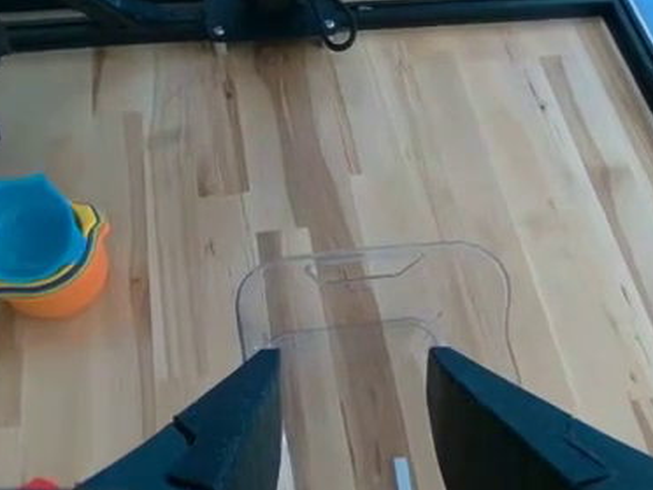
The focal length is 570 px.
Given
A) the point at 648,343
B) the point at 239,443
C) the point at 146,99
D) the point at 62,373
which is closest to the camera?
the point at 239,443

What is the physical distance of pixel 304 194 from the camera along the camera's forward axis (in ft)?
1.63

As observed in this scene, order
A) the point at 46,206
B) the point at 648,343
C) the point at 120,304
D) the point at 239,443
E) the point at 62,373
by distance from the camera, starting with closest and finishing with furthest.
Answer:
the point at 239,443 < the point at 46,206 < the point at 62,373 < the point at 120,304 < the point at 648,343

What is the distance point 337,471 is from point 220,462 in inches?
14.06

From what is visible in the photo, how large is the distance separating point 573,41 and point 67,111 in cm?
51.6

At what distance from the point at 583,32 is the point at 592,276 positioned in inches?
11.64

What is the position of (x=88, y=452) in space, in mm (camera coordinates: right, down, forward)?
(-164, 143, 379)

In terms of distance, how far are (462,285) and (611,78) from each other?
303 mm

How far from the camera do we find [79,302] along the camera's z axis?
0.41 m

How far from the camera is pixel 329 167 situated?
1.681ft

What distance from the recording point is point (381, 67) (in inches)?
22.64

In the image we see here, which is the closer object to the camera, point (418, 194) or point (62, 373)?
point (62, 373)

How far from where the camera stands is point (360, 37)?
59.2cm

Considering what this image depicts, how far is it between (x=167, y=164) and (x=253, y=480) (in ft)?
1.49

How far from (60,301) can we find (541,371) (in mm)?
363

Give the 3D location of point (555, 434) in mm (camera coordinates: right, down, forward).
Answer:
(29, 24, 71)

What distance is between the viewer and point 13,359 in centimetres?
40.3

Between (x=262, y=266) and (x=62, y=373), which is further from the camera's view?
(x=262, y=266)

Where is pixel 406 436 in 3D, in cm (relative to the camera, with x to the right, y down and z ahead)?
(5.8, 13.9, 40.8)

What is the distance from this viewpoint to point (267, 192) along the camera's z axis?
1.619 feet

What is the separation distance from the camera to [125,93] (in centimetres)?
52.7

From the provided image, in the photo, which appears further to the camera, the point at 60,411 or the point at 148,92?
the point at 148,92

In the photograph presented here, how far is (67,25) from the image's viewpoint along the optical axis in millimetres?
541
